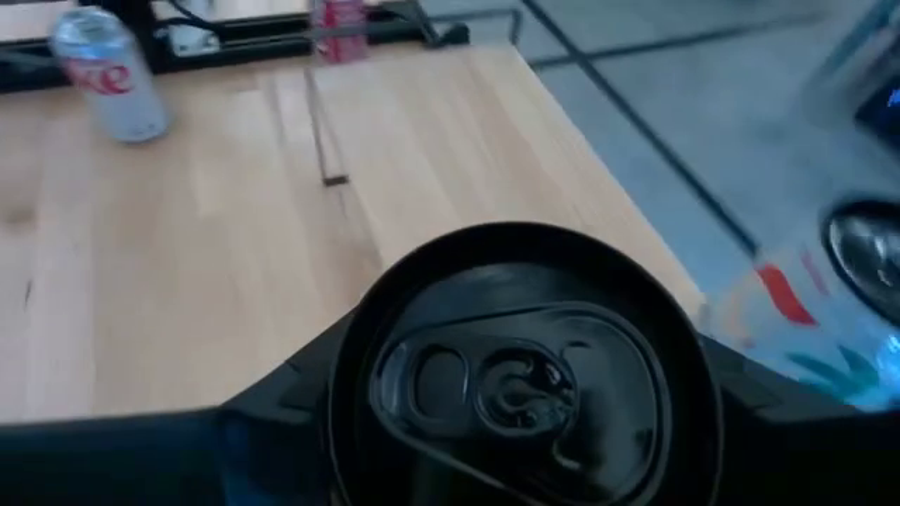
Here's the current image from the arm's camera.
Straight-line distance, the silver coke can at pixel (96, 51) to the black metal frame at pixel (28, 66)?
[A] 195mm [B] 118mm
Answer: A
